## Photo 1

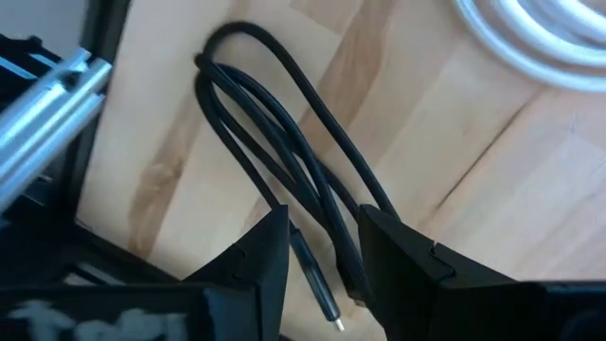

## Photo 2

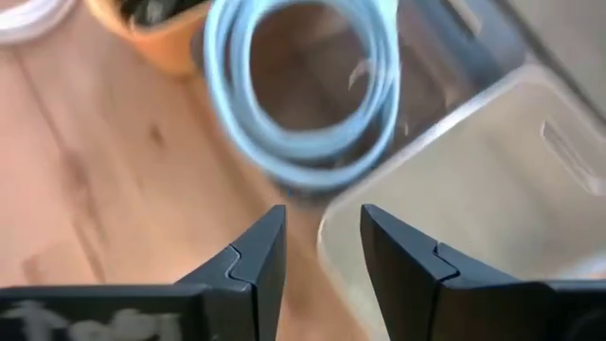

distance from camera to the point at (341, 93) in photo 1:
14.6 cm
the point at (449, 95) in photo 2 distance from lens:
28.3 cm
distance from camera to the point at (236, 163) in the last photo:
25.7 cm
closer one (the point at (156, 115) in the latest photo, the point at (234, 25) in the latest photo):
The point at (234, 25) in the latest photo
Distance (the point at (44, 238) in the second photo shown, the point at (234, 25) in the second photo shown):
21.3 cm
